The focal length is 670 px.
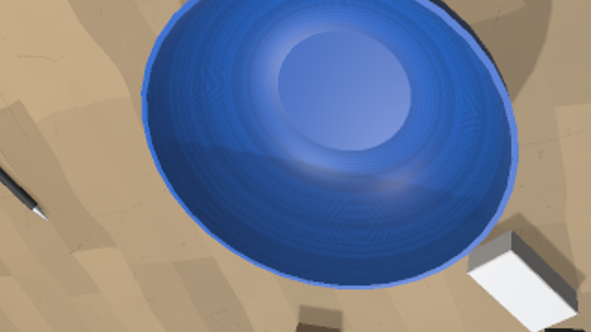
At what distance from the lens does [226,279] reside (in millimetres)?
499

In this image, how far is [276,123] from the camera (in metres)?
0.40

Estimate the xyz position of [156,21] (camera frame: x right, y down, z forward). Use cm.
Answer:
(-8.0, -8.3, 38.6)

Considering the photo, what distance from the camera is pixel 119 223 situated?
49.5 centimetres

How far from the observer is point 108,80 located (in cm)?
42.0

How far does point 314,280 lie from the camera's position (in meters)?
0.39

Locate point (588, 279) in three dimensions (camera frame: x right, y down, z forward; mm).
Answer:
(180, 69, 410)

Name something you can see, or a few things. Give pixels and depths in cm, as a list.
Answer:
- block (523, 282): 39.9 cm
- bowl (330, 123): 39.0 cm

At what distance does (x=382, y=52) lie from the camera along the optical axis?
0.36 meters

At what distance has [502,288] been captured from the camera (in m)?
0.41

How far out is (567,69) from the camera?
339mm
